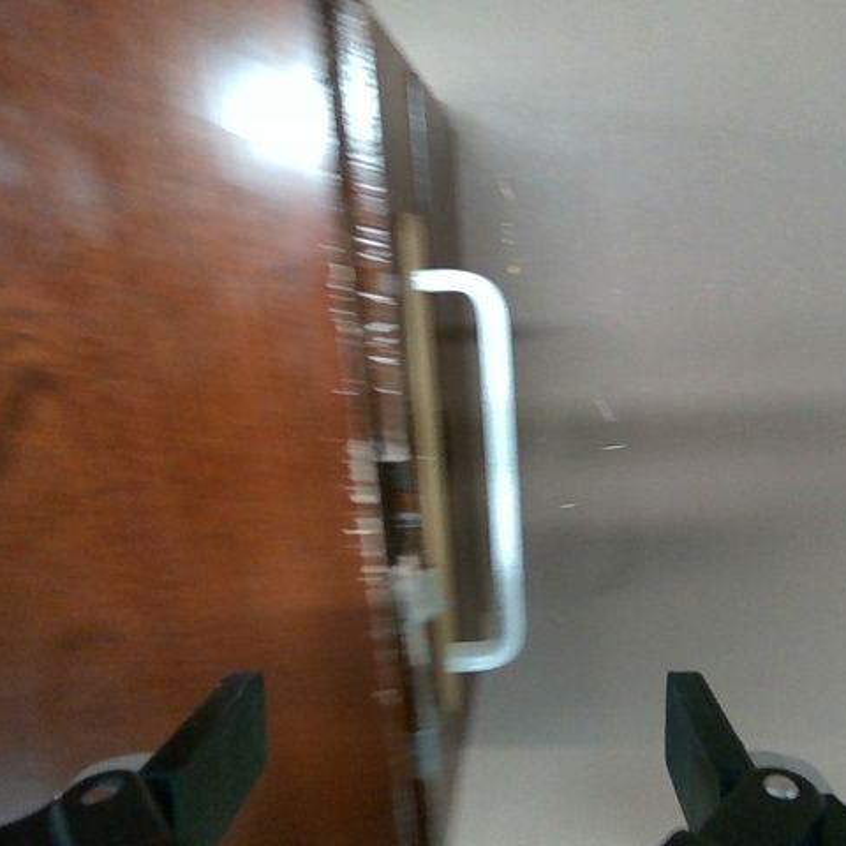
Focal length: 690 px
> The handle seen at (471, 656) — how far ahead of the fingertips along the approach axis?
Still 0.111 meters.
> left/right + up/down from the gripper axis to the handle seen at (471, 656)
Move the gripper 0.005 meters left and 0.040 meters down.
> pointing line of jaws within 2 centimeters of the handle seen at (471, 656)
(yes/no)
no
